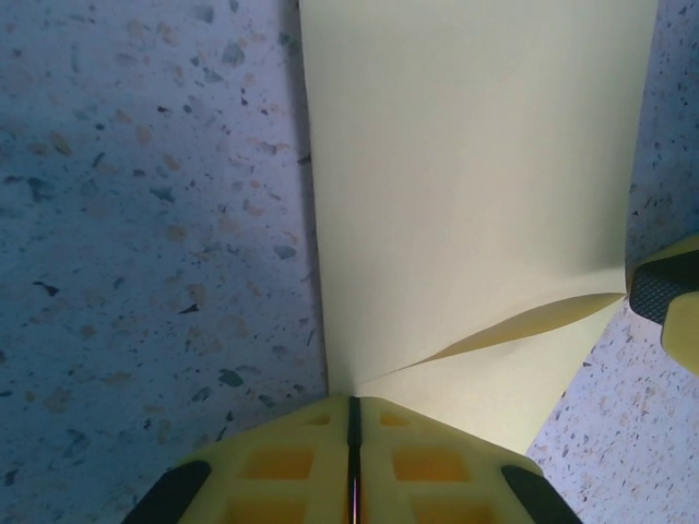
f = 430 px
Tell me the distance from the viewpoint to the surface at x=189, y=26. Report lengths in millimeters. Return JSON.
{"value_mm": 67}
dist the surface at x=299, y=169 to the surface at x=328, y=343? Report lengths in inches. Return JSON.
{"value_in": 1.4}
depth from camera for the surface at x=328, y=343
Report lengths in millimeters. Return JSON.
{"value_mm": 89}
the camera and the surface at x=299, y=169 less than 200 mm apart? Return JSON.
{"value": true}
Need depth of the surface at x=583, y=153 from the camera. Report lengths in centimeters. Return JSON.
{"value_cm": 11.1}
